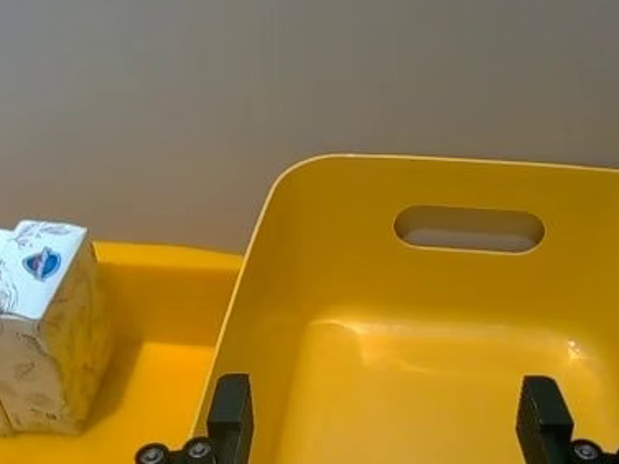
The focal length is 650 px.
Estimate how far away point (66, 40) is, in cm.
30.2
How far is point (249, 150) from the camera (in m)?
0.34
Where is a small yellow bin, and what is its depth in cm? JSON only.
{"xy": [386, 348], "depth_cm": 39.0}
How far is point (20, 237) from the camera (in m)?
0.31
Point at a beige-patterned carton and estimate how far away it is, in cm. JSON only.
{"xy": [38, 320], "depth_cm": 27.6}
